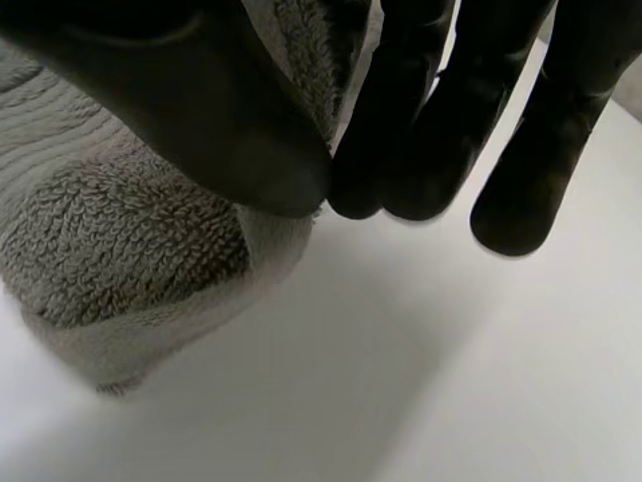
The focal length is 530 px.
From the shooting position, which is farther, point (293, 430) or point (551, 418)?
point (551, 418)

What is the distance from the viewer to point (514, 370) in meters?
0.200

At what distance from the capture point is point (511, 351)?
0.206 metres

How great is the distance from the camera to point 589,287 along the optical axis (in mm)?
261

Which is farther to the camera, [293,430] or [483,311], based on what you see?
[483,311]

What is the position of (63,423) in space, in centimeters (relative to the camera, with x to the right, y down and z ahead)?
(-6.2, 4.4, 12.8)

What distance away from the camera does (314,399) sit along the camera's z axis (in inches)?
6.21

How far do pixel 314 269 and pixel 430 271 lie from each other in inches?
2.13

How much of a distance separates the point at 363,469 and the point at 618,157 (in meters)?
0.391

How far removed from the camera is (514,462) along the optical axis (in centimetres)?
17.2

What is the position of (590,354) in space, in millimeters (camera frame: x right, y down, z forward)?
(120, 50, 226)

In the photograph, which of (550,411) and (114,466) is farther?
(550,411)

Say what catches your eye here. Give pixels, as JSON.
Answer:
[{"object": "towel", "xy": [111, 236]}]

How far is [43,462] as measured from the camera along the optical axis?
0.121 metres

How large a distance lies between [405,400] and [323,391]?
29 millimetres

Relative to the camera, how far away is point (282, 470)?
0.140 m

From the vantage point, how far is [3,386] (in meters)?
0.129

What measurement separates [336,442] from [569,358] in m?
0.122
